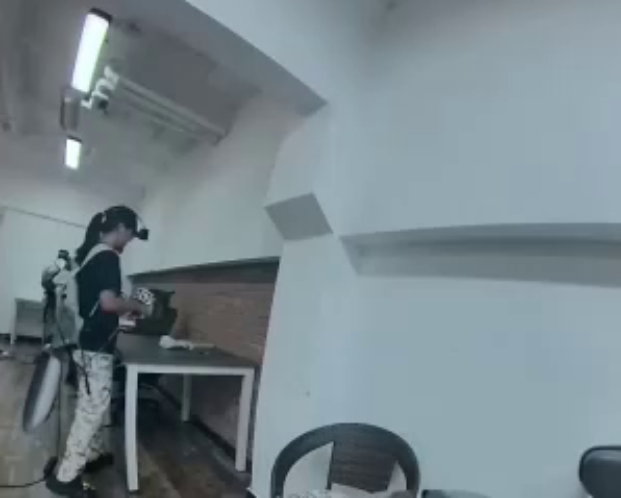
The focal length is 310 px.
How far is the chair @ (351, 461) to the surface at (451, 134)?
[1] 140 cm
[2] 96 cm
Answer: 1
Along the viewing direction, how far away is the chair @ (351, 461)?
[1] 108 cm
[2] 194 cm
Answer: 1
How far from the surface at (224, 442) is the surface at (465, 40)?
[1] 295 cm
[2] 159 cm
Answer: 1
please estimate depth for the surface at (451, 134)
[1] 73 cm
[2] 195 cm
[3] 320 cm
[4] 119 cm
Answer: 4
